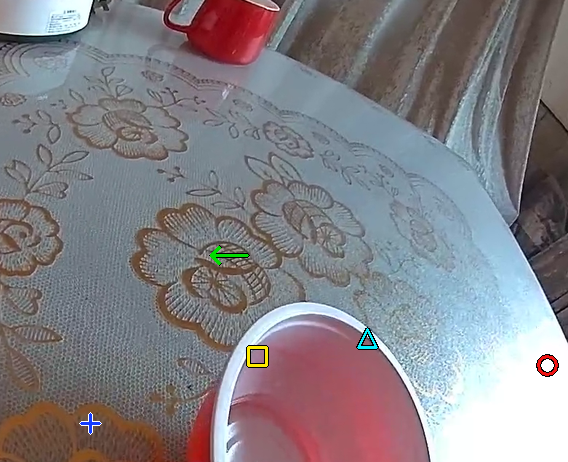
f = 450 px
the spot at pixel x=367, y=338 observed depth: 0.179 m
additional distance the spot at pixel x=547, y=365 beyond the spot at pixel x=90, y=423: 0.301 m
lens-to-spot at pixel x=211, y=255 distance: 0.269 m
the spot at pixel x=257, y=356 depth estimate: 0.167 m
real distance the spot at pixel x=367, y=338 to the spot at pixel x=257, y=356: 0.047 m
